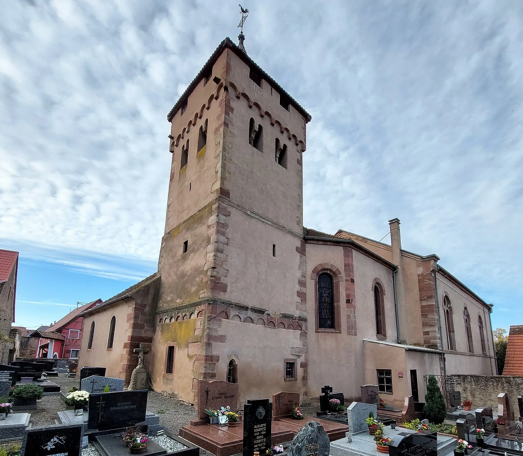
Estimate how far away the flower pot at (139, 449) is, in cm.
729.7
